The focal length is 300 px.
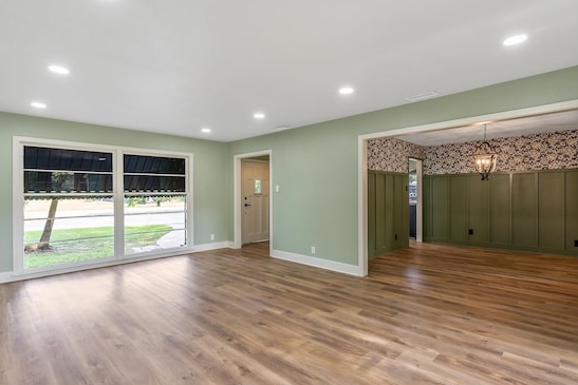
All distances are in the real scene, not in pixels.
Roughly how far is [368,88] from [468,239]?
223 inches

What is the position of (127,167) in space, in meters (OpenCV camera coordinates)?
(-3.15, -0.49, 5.80)

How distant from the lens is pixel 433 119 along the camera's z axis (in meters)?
4.04

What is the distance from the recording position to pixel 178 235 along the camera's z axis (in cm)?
666

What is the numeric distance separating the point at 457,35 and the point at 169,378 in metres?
3.43

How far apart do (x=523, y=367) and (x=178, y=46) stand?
3.73 meters

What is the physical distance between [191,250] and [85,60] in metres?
4.55

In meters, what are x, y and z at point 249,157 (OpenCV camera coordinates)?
(-0.95, -0.83, 7.25)

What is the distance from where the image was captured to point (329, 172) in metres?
5.23

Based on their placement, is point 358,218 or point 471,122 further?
point 358,218

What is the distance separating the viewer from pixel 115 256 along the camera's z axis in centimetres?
554

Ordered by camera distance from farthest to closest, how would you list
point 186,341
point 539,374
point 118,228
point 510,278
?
point 118,228
point 510,278
point 186,341
point 539,374

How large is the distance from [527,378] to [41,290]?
17.9 feet

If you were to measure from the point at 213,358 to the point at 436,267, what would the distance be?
14.3ft

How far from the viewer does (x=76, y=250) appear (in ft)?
17.1

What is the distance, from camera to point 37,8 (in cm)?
206

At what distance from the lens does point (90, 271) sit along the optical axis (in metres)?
5.04

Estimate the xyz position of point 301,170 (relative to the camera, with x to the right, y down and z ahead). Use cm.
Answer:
(23, -41, 567)

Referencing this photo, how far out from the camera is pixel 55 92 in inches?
144

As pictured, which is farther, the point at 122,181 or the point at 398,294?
the point at 122,181

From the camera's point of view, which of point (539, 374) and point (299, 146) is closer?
point (539, 374)

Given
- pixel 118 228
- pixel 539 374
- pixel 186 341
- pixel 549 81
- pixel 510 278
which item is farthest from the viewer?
pixel 118 228

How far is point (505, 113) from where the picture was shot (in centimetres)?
347
